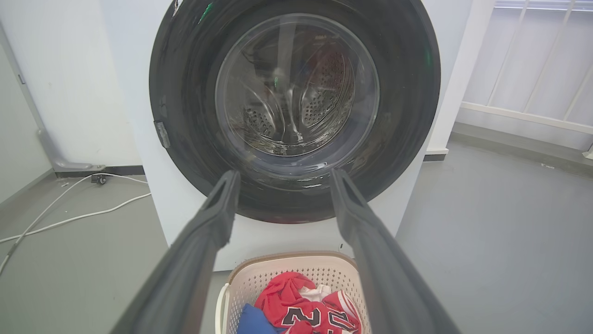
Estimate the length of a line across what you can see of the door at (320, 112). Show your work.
Real size ≈ 48.9 cm
Edge pixels: (152, 112), (434, 112)
Apparent size = 434 - 152 = 282 px
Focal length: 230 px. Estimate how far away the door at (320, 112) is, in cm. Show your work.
Distance from the camera = focal length × real size / apparent size = 230 × 48.9 / 282 = 39.9 cm
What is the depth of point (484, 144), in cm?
154.0
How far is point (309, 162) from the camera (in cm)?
52.2
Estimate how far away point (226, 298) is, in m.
0.450
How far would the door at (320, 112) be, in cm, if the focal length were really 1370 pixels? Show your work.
Distance from the camera = focal length × real size / apparent size = 1370 × 48.9 / 282 = 237.6 cm
